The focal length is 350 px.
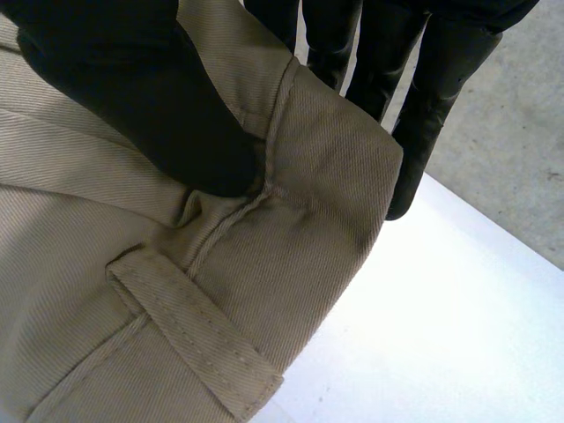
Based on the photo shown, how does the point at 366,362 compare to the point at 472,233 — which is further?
the point at 472,233

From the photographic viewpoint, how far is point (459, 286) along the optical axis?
0.303 metres

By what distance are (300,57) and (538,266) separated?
0.510 meters

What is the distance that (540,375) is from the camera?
257 mm

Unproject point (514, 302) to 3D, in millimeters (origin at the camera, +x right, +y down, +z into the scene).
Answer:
(234, 94, 342)

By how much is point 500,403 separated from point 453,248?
18.5 cm

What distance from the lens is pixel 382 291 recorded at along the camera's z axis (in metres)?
0.236

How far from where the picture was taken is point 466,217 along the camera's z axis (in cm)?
50.4

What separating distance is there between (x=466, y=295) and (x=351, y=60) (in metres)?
0.458

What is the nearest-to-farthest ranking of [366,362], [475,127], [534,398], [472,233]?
[366,362], [534,398], [472,233], [475,127]

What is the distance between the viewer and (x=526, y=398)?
0.226 m

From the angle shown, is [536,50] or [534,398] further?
[536,50]

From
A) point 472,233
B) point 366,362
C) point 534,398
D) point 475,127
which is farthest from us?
point 475,127

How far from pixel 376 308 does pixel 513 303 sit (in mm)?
210

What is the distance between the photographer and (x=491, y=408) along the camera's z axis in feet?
0.655

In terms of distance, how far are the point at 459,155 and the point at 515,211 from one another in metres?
0.126

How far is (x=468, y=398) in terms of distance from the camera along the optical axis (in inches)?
7.71

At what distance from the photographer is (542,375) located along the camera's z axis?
25.8 cm

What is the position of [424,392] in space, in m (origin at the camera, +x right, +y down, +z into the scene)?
(0.077, 0.097, 0.182)

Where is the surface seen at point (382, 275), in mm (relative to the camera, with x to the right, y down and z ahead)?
(75, 48, 252)

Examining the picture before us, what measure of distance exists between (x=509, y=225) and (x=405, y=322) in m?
0.455

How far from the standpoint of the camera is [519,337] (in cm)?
28.7
